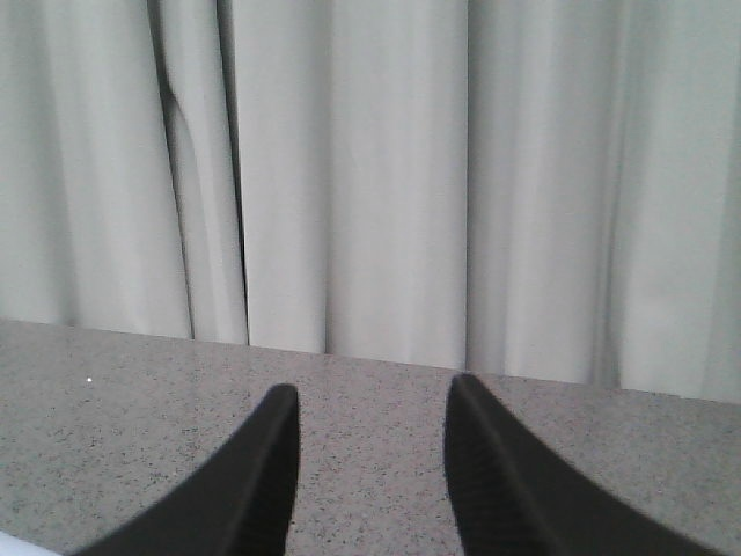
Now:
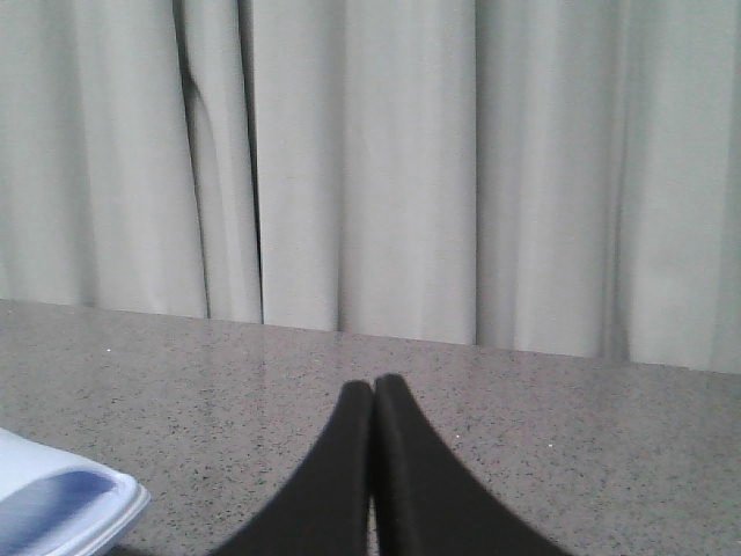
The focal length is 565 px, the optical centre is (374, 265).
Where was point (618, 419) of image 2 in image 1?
[609, 460]
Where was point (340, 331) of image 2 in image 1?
[328, 354]
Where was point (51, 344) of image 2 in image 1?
[29, 372]
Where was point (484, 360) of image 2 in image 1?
hidden
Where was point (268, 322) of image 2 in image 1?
[253, 343]
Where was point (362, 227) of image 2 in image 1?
[350, 247]
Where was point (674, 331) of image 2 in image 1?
[665, 359]
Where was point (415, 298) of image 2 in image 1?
[404, 321]
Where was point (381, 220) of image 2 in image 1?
[369, 241]
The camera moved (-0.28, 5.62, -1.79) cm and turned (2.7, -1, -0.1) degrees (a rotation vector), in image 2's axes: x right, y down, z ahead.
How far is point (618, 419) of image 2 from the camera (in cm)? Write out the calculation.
Match in image 1: (609, 460)
Lens distortion: small
With the camera's turn undone = (609, 460) rotated by (-2.7, 1, 0.1) degrees = (625, 492)
Parallax in y = 492 - 419 = 73 px
Pixels from centre = 492 - 265 = 227 px
Depth = (focal length × move down - pixels from centre × move ahead) / parallax = (565 × 5.62 - 227 × (-1.79)) / 73 = (3175.3 - (-406.33)) / 73 = 3581.63 / 73 = 49.1 cm
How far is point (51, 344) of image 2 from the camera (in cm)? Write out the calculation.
Match in image 1: (29, 372)
Lens distortion: small
With the camera's turn undone = (29, 372) rotated by (-2.7, 1, 0.1) degrees = (39, 398)
Parallax in y = 398 - 344 = 54 px
Pixels from centre = 398 - 265 = 133 px
Depth = (focal length × move down - pixels from centre × move ahead) / parallax = (565 × 5.62 - 133 × (-1.79)) / 54 = (3175.3 - (-238.07)) / 54 = 3413.37 / 54 = 63.2 cm
